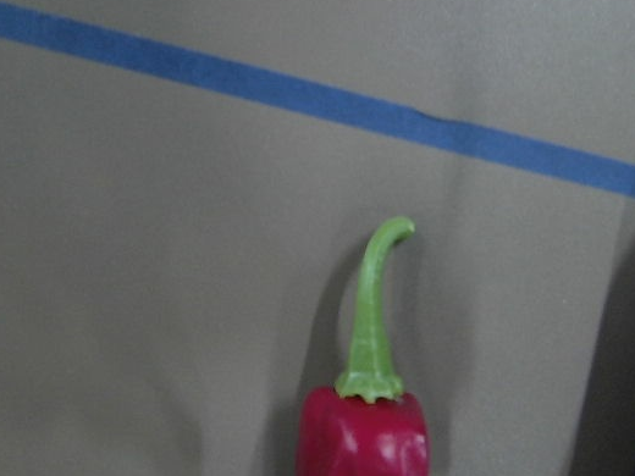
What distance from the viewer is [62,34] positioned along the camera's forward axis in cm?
16.1

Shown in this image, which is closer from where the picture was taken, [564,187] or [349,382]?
[349,382]

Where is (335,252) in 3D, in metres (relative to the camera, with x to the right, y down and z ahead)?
(0.005, 0.004, 0.169)

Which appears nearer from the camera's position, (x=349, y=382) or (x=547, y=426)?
(x=349, y=382)

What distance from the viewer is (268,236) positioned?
0.550ft

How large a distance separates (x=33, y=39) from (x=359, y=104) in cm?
9.5

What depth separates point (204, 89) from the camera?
16.4cm

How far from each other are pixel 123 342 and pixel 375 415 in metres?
0.076

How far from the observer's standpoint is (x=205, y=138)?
0.165m

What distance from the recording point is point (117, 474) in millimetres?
167

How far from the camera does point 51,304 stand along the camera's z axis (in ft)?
0.538

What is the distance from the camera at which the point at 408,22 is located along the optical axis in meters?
0.168

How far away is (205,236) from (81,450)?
0.238 ft

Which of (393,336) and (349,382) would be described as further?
(393,336)

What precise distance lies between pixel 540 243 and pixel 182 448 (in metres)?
0.124

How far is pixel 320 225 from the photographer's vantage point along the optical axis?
0.553 feet

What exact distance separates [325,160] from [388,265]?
3.7 cm

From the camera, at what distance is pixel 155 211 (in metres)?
0.165

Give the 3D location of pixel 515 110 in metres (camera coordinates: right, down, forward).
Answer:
(0.060, -0.039, 0.171)

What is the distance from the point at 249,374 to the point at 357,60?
9.8cm

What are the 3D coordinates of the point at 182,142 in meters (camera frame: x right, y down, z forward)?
(-0.039, -0.028, 0.165)
